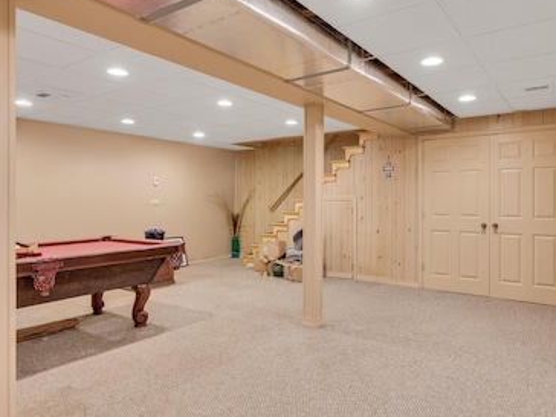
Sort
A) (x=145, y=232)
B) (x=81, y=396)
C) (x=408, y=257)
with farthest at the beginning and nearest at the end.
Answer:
(x=145, y=232)
(x=408, y=257)
(x=81, y=396)

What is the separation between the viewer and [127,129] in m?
6.96

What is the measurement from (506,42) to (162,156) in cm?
669

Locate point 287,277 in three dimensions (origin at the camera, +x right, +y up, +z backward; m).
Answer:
(0.19, -1.15, -6.69)

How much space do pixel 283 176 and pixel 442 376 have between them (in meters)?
6.44

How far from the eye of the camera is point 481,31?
2.70 meters

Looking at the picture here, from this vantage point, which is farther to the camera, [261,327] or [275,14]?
[261,327]

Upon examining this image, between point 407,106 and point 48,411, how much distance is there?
13.4ft

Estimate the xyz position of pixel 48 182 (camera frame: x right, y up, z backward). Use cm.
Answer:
(-362, 42, -658)

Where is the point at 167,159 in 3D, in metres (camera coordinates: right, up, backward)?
(-2.23, 1.00, -8.30)

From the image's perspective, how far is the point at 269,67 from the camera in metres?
3.09

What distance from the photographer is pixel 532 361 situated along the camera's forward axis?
321 centimetres

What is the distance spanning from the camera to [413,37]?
2.83 metres

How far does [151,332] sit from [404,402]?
2.59 meters

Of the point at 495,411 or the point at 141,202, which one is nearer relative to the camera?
the point at 495,411

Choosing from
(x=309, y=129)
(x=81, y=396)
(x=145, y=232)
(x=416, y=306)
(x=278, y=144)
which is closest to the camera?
(x=81, y=396)

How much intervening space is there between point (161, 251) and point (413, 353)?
8.67 feet

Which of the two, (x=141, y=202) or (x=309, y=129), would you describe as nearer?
(x=309, y=129)

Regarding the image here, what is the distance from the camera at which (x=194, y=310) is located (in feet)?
16.0

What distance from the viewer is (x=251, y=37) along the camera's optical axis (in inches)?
98.5

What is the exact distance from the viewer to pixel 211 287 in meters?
6.14

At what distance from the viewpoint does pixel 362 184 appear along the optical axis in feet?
22.2

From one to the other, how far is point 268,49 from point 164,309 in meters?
3.47
